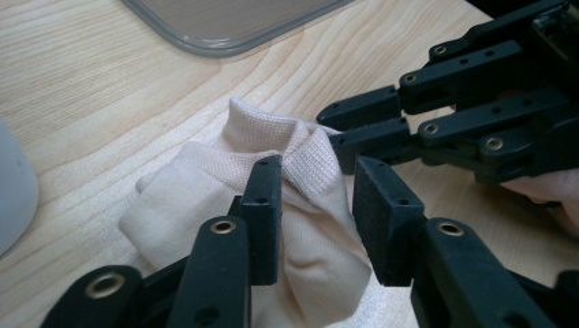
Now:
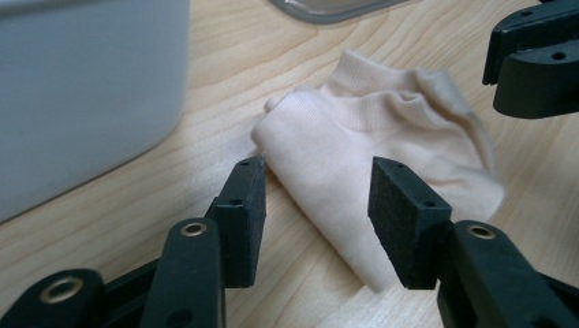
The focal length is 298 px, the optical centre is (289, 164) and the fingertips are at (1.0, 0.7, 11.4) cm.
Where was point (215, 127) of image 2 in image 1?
[90, 211]
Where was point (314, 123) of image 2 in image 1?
[191, 205]
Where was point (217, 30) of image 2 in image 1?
[96, 85]
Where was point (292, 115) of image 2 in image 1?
[167, 198]
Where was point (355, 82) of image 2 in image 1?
[246, 136]
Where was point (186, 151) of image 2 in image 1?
[57, 246]
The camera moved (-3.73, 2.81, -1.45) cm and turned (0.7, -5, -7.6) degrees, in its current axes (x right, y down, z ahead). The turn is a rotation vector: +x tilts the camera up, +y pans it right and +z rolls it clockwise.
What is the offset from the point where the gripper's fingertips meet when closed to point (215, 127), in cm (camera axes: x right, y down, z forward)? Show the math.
Match in image 1: (90, 211)
Lens distortion: small
Corrected for the turn = (90, 211) rotated by (-0.7, 5, 7.6) degrees = (121, 188)
Disparity in x = 121 - 215 = -94 px
Pixels from centre = 121 - 289 = -168 px
Depth = (focal length * move right - pixels from centre * move ahead) / disparity = (298 * (-3.73) - (-168) * (-1.45)) / (-94) = (-1111.54 - 243.6) / (-94) = -1355.14 / (-94) = 14.4 cm
Right of the camera = (x - centre x) * depth / focal length = (215 - 289) * 14.4 / 298 = -3.6 cm
Down from the camera = (y - centre y) * depth / focal length = (127 - 164) * 14.4 / 298 = -1.8 cm
Offset = (right, down, depth) - fingertips = (-3.6, -1.8, 14.4) - (1.0, 0.7, 11.4) = (-4.6, -2.5, 3.0) cm
Would closing now pinch that exact spot? no
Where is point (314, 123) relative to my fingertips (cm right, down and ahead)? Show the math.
Match in image 1: (191, 205)
Lens distortion: small
Corrected for the turn = (191, 205) rotated by (-0.7, 5, 7.6) degrees = (214, 196)
Disparity in x = 214 - 314 = -100 px
Pixels from centre = 214 - 289 = -75 px
Depth = (focal length * move right - pixels from centre * move ahead) / disparity = (298 * (-3.73) - (-75) * (-1.45)) / (-100) = (-1111.54 - 108.75) / (-100) = -1220.29 / (-100) = 12.2 cm
Right of the camera = (x - centre x) * depth / focal length = (314 - 289) * 12.2 / 298 = 1.0 cm
Down from the camera = (y - centre y) * depth / focal length = (123 - 164) * 12.2 / 298 = -1.7 cm
Offset = (right, down, depth) - fingertips = (1.0, -1.7, 12.2) - (1.0, 0.7, 11.4) = (0.0, -2.4, 0.8) cm
Would closing now pinch that exact spot? no
